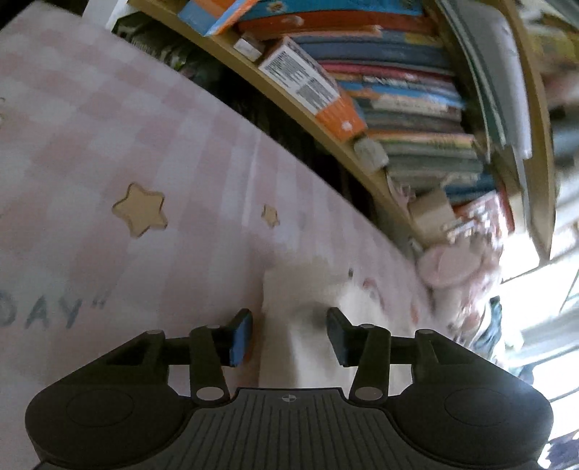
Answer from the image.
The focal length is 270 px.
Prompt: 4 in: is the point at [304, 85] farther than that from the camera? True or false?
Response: True

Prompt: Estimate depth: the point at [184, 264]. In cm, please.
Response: Approximately 14.7 cm.

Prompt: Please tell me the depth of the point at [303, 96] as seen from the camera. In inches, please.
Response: Roughly 10.2 in from the viewpoint.

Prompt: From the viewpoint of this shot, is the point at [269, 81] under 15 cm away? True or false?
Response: False

